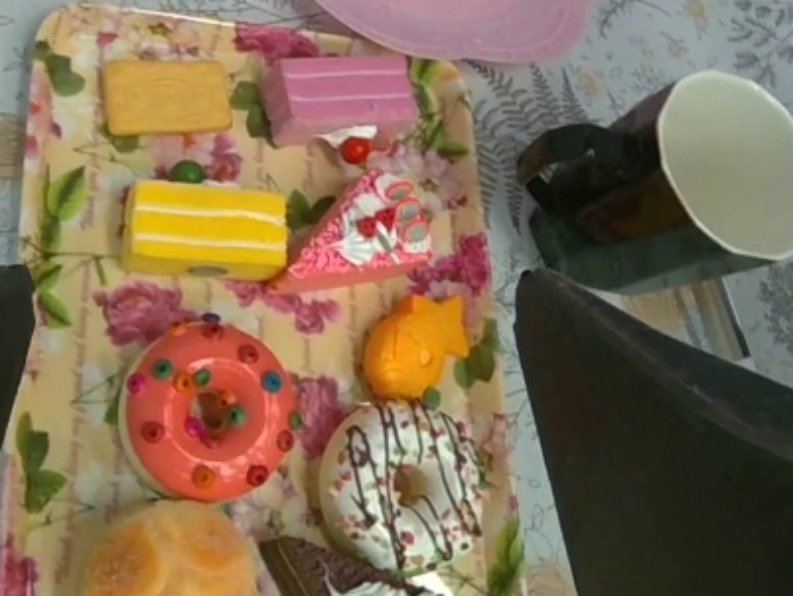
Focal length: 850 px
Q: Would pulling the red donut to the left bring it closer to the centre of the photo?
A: no
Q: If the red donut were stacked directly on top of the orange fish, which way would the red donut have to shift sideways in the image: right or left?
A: right
